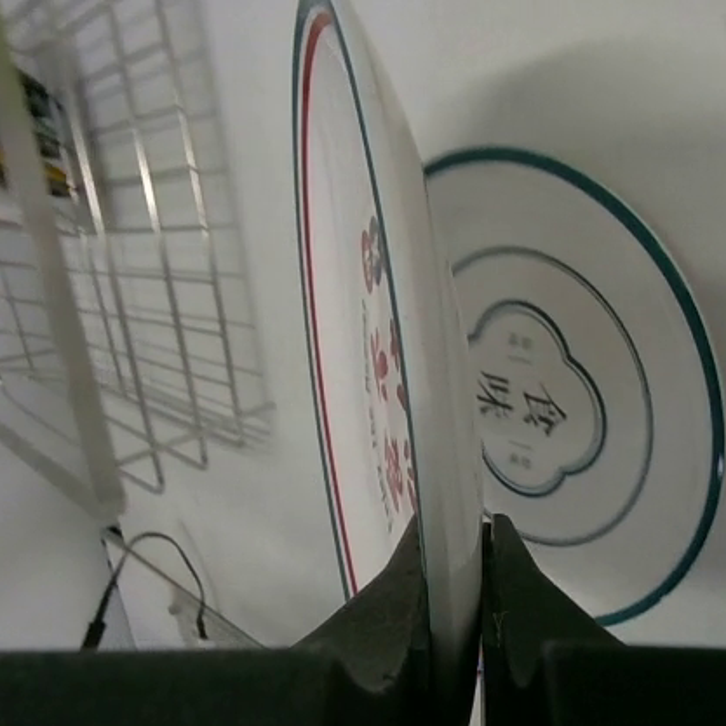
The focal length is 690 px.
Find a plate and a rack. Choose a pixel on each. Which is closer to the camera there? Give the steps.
Plate: pixel (598, 396), depth ≈ 23.8 cm
Rack: pixel (148, 291), depth ≈ 50.7 cm
Compare the depths: 23.8 < 50.7
Answer: plate
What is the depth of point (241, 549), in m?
0.53
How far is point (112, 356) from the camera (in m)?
0.61
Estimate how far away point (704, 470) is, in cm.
21.6
